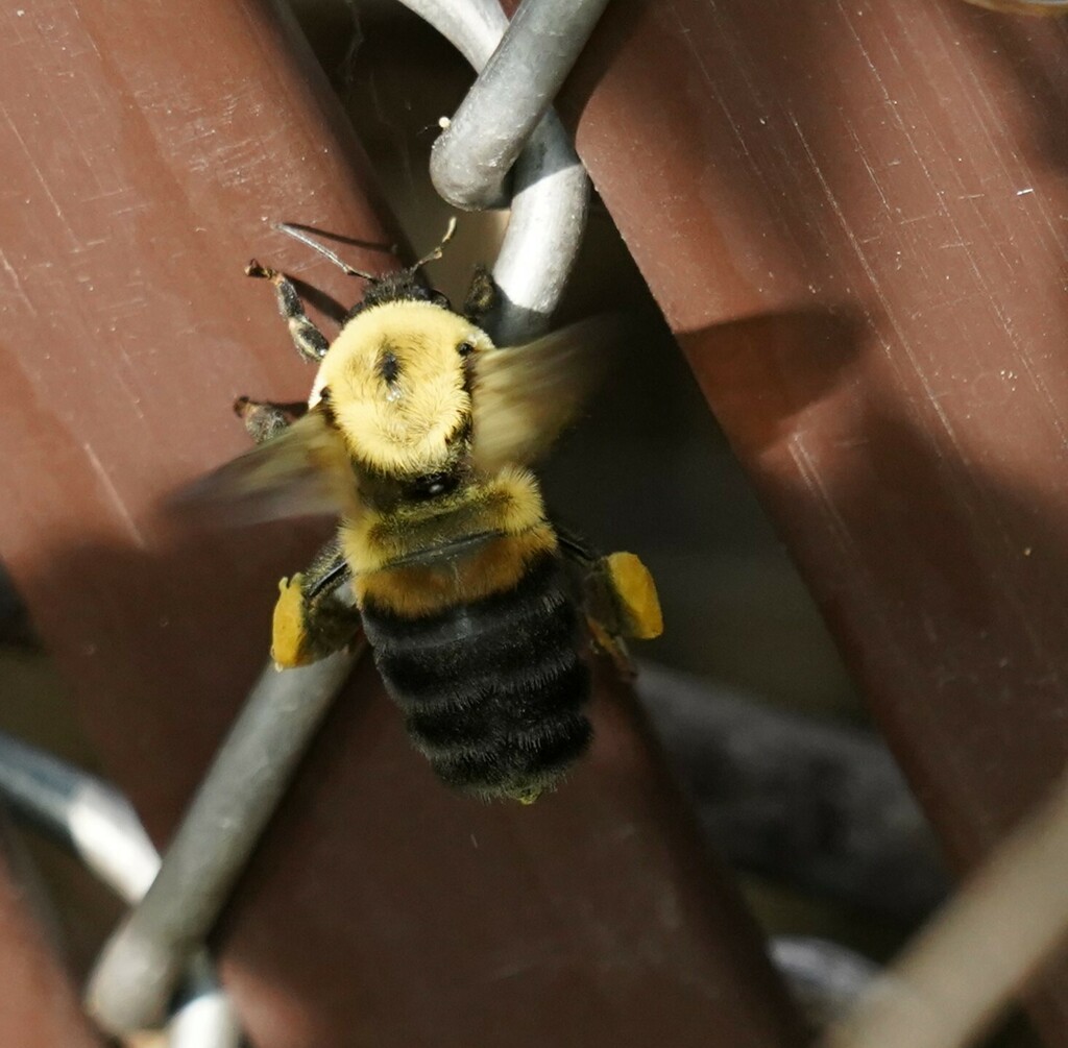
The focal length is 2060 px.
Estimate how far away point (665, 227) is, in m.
0.074
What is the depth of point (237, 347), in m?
0.076
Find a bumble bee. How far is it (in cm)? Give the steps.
Location: (443, 525)
Edge pixels: (302, 229), (541, 789)
Apparent size = sqrt((541 - 302)^2 + (789 - 229)^2) = 609 px
Physical size ≈ 2.3 cm
Distance = focal length * physical size / apparent size = 2060 * 2.3 / 609 = 7.8 cm
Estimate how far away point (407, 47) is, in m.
0.097
